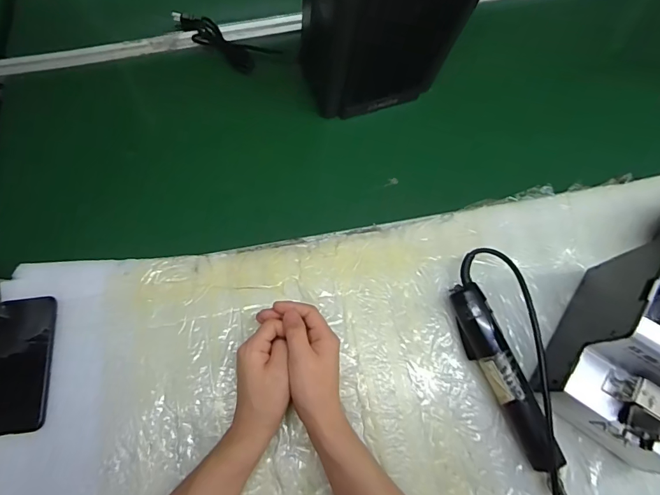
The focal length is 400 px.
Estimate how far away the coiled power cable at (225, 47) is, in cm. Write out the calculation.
Edges: (175, 11), (270, 54)
Physical span ≈ 19.2 cm
Apparent span = √((270 − 175)² + (54 − 11)²) = 104 px
Distance = focal length × physical span ÷ apparent span = 400 × 19.2 ÷ 104 = 73.8 cm
